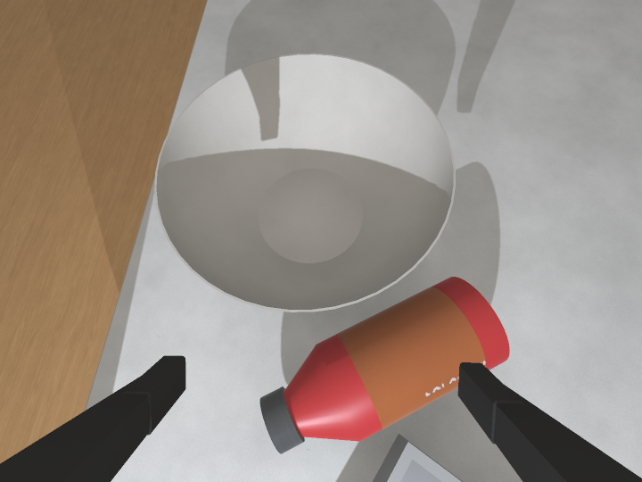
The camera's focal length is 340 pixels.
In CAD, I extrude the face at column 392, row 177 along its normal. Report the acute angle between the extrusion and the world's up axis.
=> roughly 50°
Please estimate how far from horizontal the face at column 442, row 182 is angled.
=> roughly 72°
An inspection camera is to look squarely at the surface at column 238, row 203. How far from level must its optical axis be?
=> roughly 45°
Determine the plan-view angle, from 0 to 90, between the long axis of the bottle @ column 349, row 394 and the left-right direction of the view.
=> roughly 26°
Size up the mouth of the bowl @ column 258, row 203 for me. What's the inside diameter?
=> roughly 170 millimeters
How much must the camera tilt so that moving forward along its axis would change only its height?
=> roughly 22°
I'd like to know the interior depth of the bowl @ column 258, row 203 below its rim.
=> roughly 67 millimeters
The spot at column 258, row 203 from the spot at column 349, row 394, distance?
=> roughly 155 millimeters
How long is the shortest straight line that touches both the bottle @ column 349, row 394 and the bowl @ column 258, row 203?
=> roughly 16 millimeters
